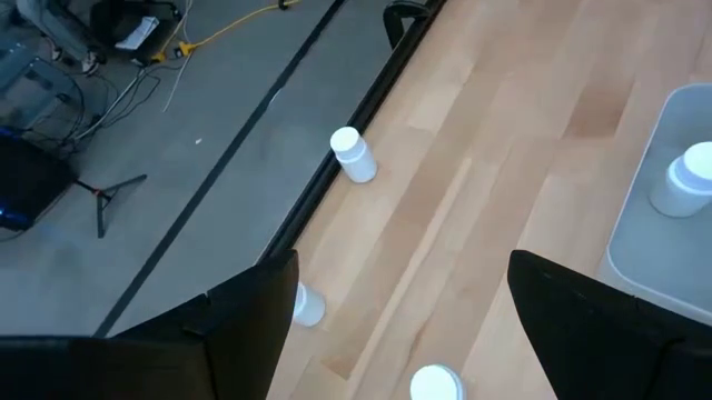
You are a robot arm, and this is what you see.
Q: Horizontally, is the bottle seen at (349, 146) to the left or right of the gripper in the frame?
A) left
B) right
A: A)
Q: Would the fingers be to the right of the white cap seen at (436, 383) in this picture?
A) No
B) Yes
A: A)
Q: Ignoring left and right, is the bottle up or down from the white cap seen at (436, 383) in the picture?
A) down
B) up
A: B)
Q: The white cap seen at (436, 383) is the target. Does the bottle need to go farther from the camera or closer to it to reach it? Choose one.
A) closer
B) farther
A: A)
